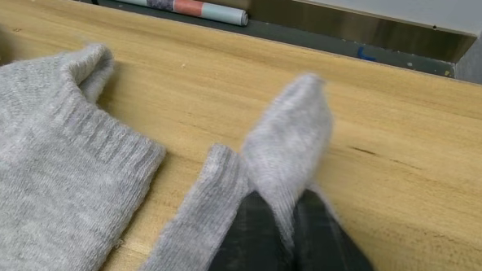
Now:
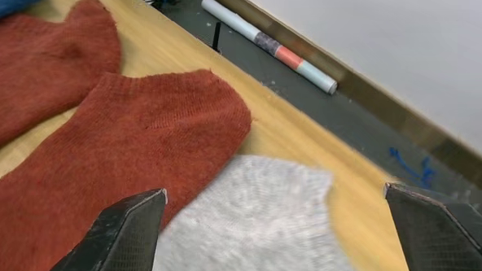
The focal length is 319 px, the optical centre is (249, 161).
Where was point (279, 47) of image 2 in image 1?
[175, 0]
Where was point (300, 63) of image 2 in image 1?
[201, 7]
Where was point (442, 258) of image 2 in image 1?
on the gripper
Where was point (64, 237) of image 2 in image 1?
out of view
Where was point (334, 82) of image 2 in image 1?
[242, 12]
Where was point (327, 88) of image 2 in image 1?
[238, 20]
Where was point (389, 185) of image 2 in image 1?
on the gripper
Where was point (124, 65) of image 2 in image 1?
out of view
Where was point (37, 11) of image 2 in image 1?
out of view
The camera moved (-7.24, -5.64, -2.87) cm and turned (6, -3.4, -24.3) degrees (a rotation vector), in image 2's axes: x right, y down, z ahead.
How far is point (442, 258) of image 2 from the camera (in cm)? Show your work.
Match in image 1: it moves with the camera, so can't triangulate
Depth by eye ≈ 7.3 cm
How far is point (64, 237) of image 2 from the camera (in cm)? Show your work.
Match in image 1: out of view, so can't triangulate
Depth by eye ≈ 14.7 cm
